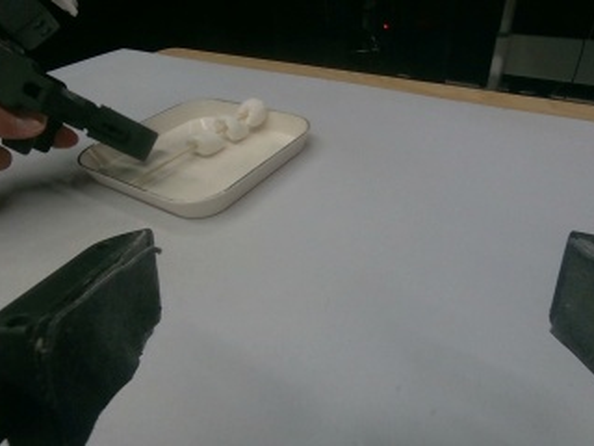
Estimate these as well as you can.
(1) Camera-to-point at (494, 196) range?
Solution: Around 10.6 in
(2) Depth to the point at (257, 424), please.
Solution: Around 6.4 in
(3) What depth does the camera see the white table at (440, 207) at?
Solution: Around 10.4 in
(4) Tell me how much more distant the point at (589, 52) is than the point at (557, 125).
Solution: Around 39.8 in
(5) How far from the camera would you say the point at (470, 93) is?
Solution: Around 18.4 in
